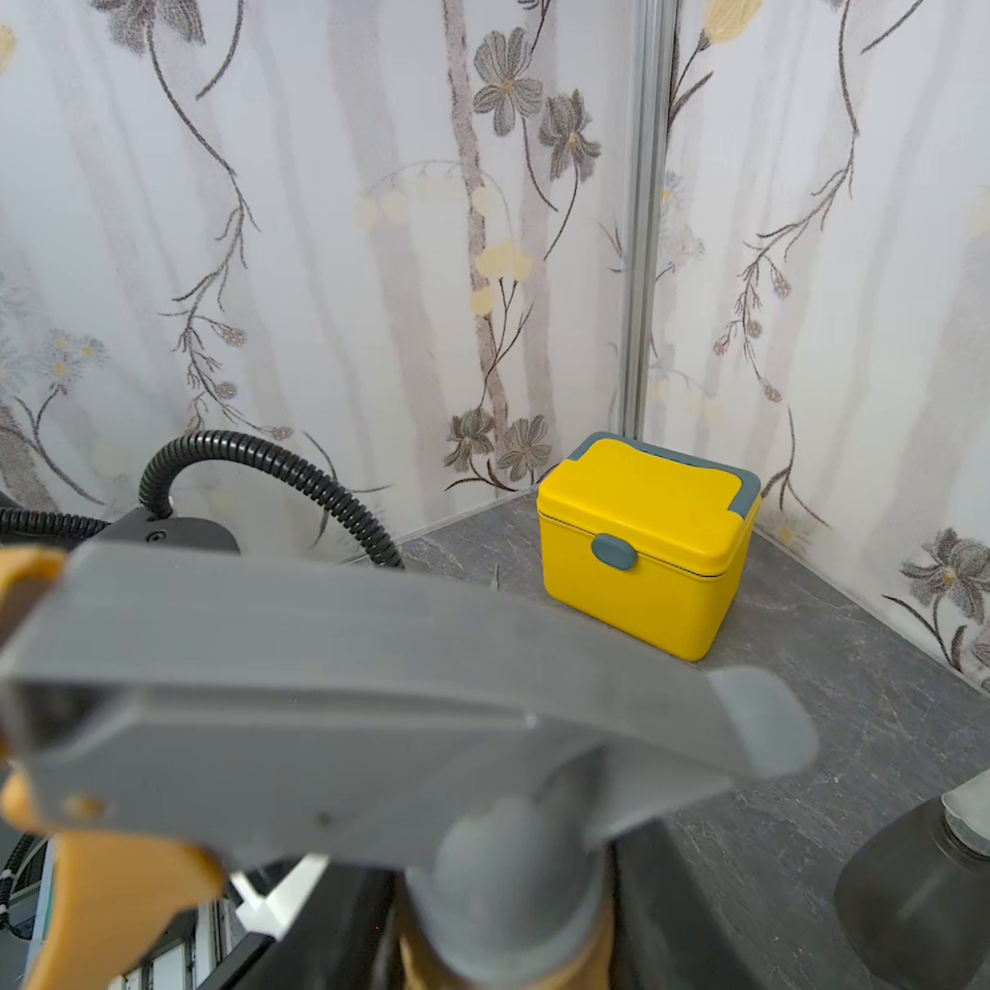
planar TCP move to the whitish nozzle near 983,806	Right 11 inches and down 8 inches.
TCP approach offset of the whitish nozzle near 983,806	6 inches.
